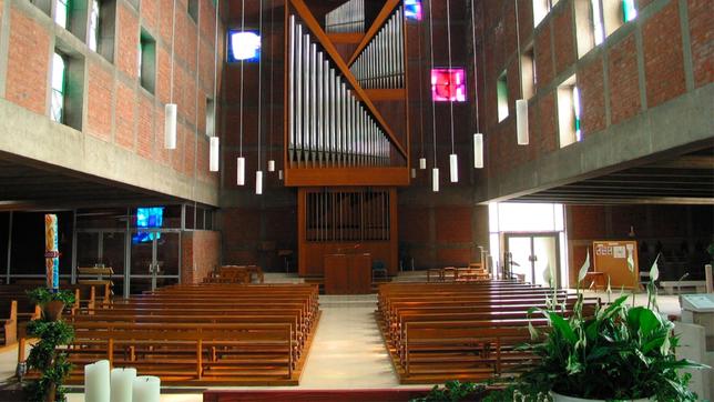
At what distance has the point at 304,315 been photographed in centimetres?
743

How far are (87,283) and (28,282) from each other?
1.42 m

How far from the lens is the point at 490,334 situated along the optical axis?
17.1 feet

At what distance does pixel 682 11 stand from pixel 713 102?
1.32m

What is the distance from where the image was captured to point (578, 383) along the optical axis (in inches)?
78.9

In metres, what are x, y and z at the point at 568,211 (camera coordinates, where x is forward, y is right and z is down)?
(15.67, 6.61, 0.33)

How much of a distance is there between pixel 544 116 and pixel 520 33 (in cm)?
251

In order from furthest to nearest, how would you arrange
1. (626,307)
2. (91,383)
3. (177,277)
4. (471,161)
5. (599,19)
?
1. (471,161)
2. (177,277)
3. (599,19)
4. (626,307)
5. (91,383)

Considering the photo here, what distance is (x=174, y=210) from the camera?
12852 mm

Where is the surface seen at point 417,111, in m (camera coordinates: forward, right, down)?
(16.25, 1.96, -2.90)

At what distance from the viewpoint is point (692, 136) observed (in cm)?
564

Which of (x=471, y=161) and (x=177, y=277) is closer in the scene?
(x=177, y=277)

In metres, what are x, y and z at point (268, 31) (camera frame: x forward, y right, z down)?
(16.39, -2.88, -5.53)

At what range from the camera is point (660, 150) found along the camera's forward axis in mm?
6242

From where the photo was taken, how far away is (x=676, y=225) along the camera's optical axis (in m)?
15.1

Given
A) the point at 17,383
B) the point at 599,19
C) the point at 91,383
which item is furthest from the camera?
the point at 599,19

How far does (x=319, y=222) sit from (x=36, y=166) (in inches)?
323

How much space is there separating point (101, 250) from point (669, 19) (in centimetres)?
1283

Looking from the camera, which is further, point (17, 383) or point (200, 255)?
point (200, 255)

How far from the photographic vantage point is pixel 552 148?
9.73 meters

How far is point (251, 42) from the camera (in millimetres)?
16344

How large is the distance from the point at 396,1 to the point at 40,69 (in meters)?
10.4

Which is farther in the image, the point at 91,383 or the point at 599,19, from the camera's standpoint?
the point at 599,19
